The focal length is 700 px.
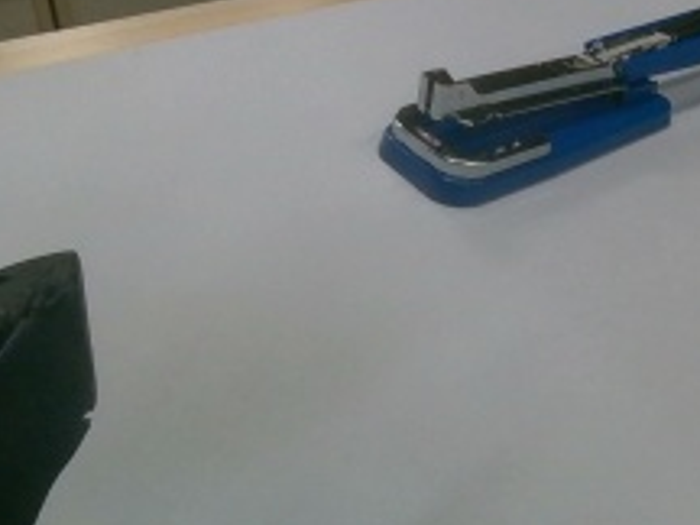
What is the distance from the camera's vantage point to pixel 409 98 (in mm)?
331

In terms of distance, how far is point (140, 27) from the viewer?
446 mm

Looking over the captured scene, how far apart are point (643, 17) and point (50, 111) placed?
34.3 centimetres

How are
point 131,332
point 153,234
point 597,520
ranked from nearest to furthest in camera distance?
point 597,520 < point 131,332 < point 153,234

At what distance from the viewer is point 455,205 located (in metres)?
0.263

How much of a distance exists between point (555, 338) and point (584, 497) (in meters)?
0.053

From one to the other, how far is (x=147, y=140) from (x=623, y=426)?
8.37 inches

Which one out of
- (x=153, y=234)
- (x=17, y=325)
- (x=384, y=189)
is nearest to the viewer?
(x=17, y=325)

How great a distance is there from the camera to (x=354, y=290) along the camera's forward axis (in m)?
0.226

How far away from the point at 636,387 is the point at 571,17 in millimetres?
292

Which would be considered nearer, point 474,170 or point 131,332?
point 131,332

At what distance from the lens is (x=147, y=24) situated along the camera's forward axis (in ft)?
1.484

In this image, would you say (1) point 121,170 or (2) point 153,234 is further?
(1) point 121,170

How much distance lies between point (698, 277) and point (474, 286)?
77 mm

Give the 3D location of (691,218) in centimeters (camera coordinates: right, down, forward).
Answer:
(12.8, -1.7, 26.2)

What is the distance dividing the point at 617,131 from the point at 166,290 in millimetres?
197

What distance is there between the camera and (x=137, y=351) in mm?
203

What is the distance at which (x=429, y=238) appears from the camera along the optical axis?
9.78 inches

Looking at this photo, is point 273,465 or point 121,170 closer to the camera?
point 273,465

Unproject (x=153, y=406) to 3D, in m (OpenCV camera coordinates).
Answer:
(-0.052, 0.038, 0.188)

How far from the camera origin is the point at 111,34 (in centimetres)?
43.9

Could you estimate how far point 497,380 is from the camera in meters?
0.199

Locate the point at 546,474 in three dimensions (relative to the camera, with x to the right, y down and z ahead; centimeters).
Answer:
(4.8, 5.2, 17.6)
